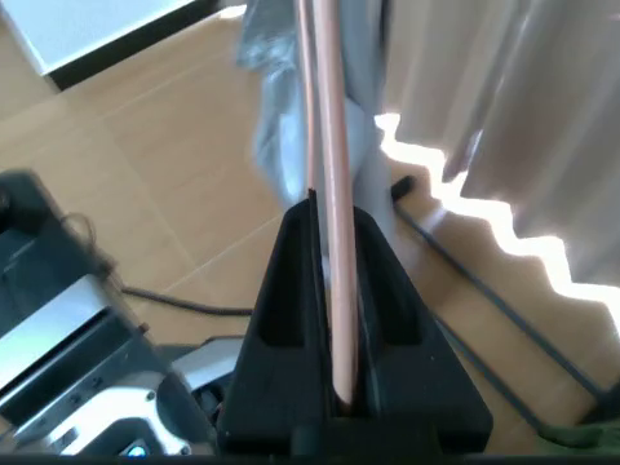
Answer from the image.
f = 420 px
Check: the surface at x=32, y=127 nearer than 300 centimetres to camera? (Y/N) Y
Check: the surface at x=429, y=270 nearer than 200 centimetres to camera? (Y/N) Y
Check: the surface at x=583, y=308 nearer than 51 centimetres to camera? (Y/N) N
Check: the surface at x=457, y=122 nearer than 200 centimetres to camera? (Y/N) Y
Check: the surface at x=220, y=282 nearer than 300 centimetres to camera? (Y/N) Y
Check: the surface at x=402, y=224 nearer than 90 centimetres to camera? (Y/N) N
